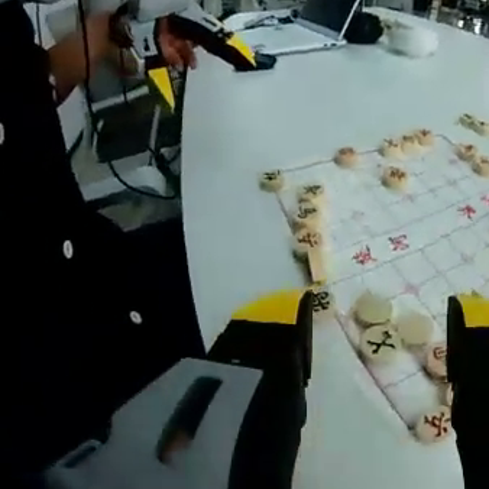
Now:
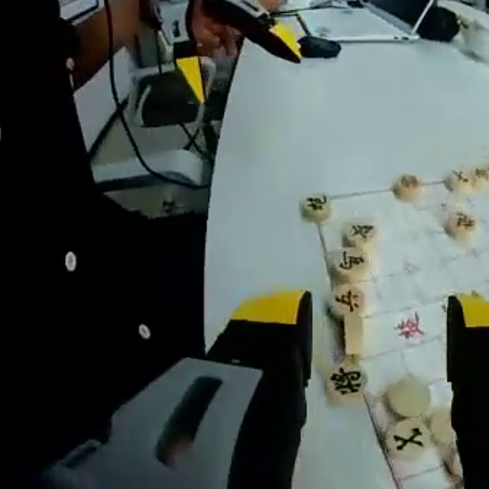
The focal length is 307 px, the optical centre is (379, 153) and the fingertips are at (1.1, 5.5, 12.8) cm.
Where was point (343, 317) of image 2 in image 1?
[306, 254]
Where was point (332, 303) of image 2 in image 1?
[296, 246]
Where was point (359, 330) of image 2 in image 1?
[321, 261]
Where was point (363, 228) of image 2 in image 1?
[313, 187]
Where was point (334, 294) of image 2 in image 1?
[296, 237]
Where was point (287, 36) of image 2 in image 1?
[242, 47]
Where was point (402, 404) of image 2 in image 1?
[368, 313]
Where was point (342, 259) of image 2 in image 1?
[298, 211]
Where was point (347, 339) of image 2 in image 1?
[313, 269]
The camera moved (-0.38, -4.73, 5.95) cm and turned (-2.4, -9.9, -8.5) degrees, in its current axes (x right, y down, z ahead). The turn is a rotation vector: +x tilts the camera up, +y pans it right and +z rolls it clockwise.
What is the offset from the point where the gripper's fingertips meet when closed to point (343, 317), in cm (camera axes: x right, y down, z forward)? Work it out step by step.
Same point in image 1: (306, 254)
Lens distortion: too large to triangulate
Estimated depth ≈ 18.4 cm
Right of the camera ≈ -2.4 cm
Down from the camera ≈ 11.0 cm
From the fingertips = (right, down, depth) − fingertips = (-2.4, 11.0, 18.4) − (1.1, 5.5, 12.8) = (-3.5, 5.5, 5.6) cm
Is that point where the fingertips would close? no
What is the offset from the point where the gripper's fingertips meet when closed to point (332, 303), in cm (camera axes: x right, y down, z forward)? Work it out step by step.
Same point in image 1: (296, 246)
Lens distortion: too large to triangulate
Estimated depth ≈ 19.1 cm
Right of the camera ≈ -3.2 cm
Down from the camera ≈ 10.3 cm
From the fingertips = (right, down, depth) − fingertips = (-3.2, 10.3, 19.1) − (1.1, 5.5, 12.8) = (-4.3, 4.8, 6.3) cm
Is that point where the fingertips would close? no
